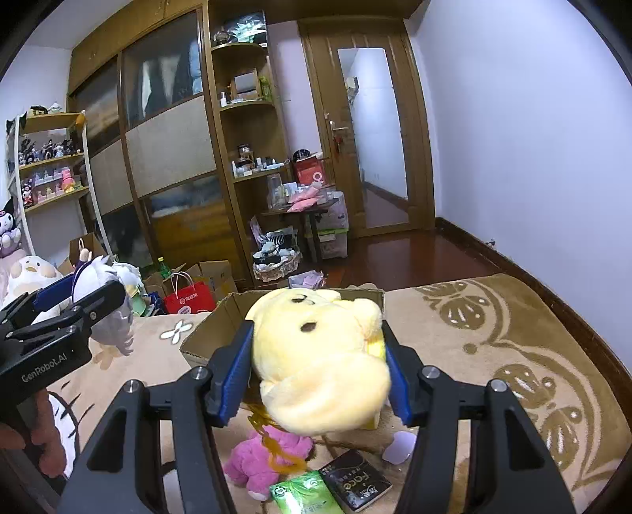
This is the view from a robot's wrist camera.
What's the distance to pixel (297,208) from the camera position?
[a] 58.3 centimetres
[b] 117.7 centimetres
b
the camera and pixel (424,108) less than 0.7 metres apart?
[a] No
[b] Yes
a
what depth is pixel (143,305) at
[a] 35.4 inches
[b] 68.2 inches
a
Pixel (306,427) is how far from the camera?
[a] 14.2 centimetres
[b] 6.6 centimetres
b
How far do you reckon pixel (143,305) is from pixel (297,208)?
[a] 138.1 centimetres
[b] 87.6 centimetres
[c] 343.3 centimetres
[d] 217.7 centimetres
b
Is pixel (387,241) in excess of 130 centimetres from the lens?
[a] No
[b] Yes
b
